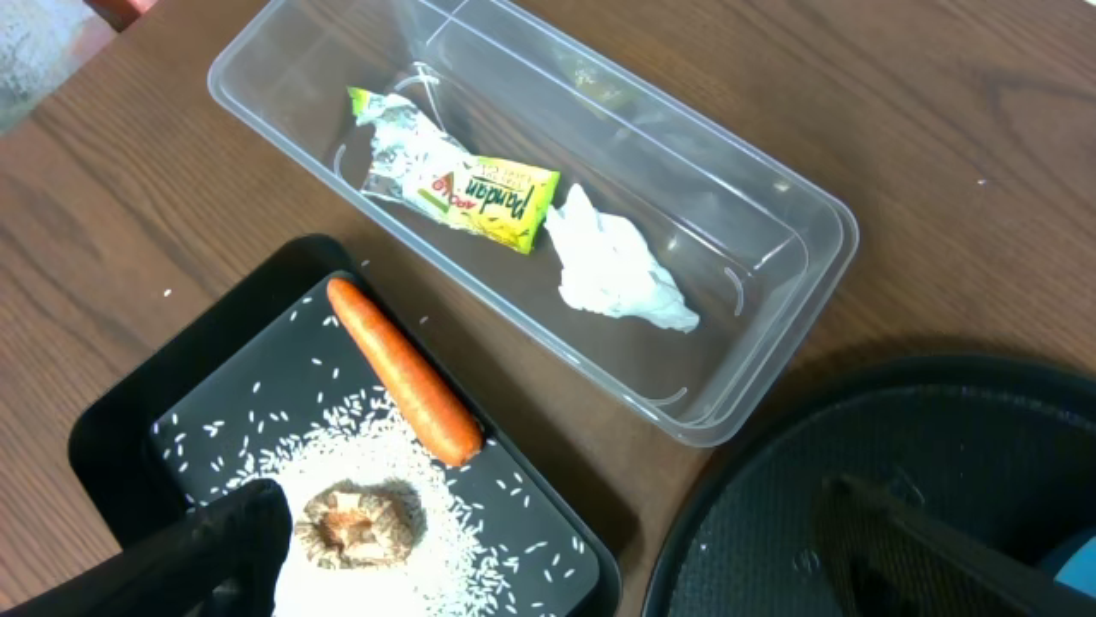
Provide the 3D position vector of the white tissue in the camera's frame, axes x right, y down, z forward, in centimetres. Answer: (3.8, -1.4, 31.7)
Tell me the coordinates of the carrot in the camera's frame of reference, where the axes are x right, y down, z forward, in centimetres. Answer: (-6.3, 6.2, 31.1)
